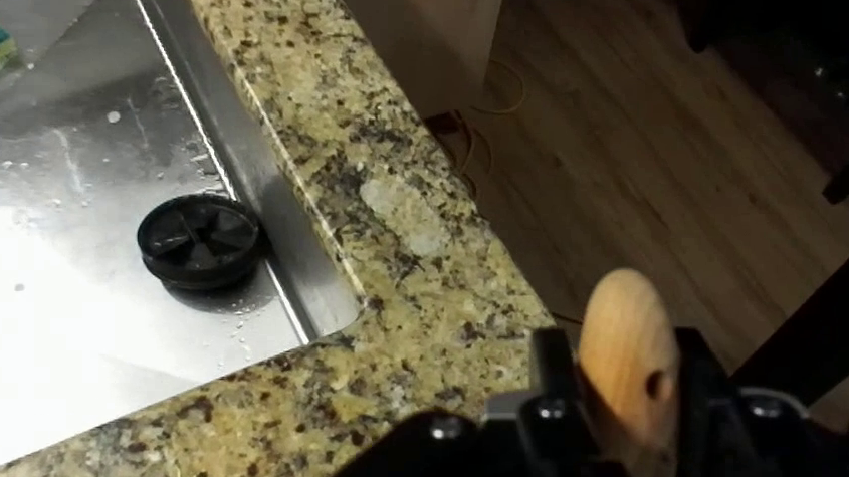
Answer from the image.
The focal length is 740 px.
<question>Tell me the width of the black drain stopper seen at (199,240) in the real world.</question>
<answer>Approximately 8.5 centimetres.</answer>
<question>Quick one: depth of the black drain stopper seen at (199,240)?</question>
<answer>Approximately 54.3 centimetres.</answer>
